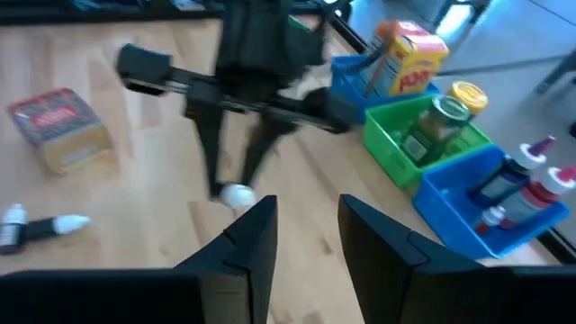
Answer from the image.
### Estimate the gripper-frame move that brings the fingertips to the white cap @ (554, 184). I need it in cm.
You'd move 27.9 centimetres to the right, 7.9 centimetres down and 18.9 centimetres forward.

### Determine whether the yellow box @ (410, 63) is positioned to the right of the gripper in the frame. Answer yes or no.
yes

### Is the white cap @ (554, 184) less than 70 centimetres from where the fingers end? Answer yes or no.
yes

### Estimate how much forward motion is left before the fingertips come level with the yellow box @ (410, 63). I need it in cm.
33.1 centimetres ahead.

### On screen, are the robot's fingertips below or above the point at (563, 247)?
In the camera image, the robot's fingertips are above the point at (563, 247).

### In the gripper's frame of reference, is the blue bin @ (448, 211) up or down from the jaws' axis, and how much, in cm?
The up/down move of the end effector in its own frame that lines it up with the blue bin @ (448, 211) is 11.1 centimetres down.

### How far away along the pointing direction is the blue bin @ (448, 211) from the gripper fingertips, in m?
Looks like 0.186 metres.

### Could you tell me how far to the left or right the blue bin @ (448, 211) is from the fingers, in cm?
16.8 centimetres to the right, approximately.

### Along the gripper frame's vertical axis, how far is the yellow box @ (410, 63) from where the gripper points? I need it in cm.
Go 3.9 centimetres up.

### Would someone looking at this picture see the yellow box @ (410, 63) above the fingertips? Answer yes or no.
Yes.

